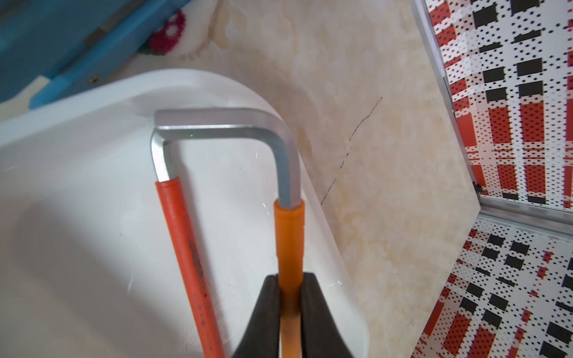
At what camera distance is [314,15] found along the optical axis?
177 millimetres

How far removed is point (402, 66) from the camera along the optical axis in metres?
0.244

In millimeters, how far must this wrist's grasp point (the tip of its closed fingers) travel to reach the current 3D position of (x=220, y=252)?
84

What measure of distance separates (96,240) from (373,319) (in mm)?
324

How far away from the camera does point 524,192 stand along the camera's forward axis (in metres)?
0.389

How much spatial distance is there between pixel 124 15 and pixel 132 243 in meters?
0.120

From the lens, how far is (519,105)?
0.985ft

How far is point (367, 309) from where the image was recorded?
272mm

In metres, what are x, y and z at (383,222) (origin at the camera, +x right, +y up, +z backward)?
(0.127, -0.057, -0.265)

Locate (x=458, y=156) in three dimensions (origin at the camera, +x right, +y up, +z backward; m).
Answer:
(0.293, 0.031, -0.344)

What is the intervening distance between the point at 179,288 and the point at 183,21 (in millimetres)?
169

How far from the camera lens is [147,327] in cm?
14.1

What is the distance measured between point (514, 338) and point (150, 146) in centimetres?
58.5

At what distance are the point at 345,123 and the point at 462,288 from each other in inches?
18.15

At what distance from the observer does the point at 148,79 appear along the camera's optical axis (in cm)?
7.3

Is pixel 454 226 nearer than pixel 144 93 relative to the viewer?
No

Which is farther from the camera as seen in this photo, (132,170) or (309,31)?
(309,31)

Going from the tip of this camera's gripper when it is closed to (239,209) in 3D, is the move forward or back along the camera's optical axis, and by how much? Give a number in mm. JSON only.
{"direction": "forward", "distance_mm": 66}

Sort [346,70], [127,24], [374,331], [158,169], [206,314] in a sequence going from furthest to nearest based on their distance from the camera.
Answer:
[374,331]
[346,70]
[206,314]
[158,169]
[127,24]

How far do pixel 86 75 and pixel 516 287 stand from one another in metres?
0.636

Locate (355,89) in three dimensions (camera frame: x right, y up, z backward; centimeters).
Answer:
(7.2, 8.5, -21.2)

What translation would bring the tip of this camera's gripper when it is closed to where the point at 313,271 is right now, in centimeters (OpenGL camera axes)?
(2.3, -3.3, -9.3)

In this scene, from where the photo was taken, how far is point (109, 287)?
0.417 feet

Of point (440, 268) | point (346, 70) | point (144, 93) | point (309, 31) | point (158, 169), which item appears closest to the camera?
point (144, 93)

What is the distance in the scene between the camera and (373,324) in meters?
0.284

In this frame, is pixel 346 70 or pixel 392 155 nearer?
pixel 346 70

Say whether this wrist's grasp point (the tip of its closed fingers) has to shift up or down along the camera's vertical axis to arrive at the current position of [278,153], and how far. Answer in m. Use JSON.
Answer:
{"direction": "up", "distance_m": 0.058}
